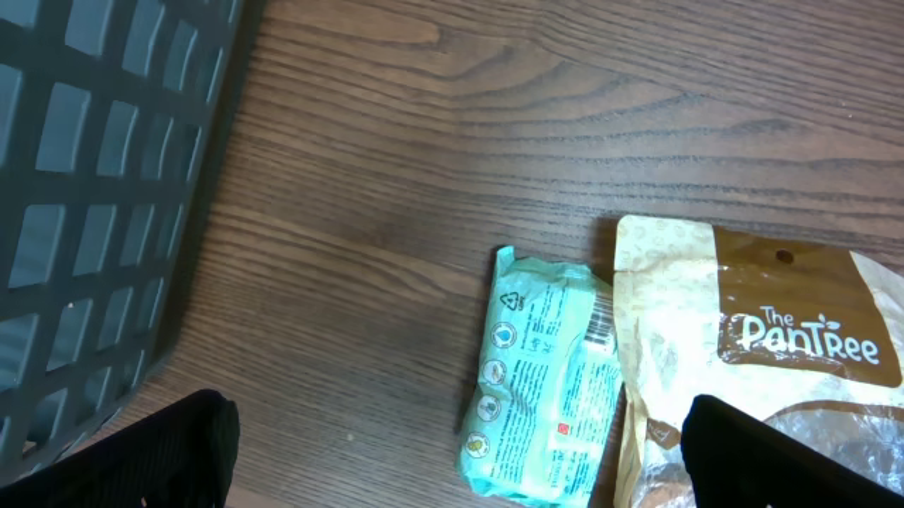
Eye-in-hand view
Suppose the brown pouch is pushed on its left side, camera view. Does it slide toward the teal packet @ (x=541, y=411)?

No

To drag the teal packet @ (x=541, y=411) away from the brown pouch, should I pull it leftward in the picture?

Yes

